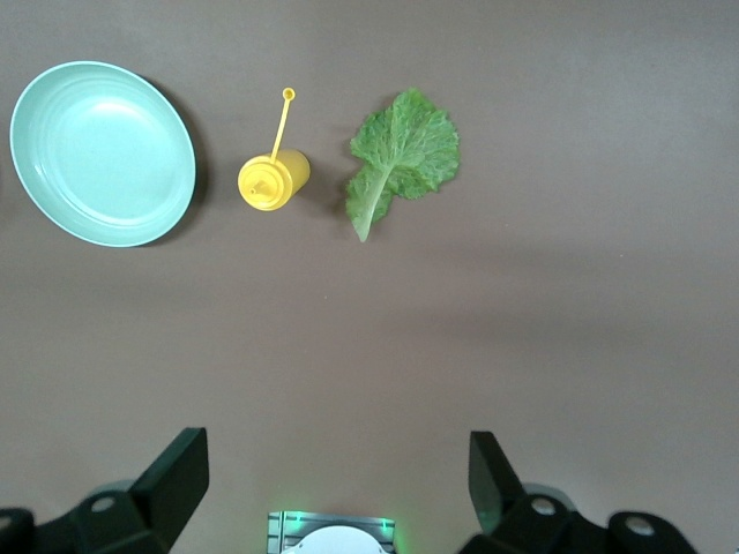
If the wrist camera were aimed at the yellow squeeze bottle at <270, 178>, which way should it pan to aim at the green lettuce leaf, right or left?
=> right
A pointer held at the green lettuce leaf should indicate the yellow squeeze bottle at <270, 178>. Which way in the image does it aim horizontally, left or right?
=> left
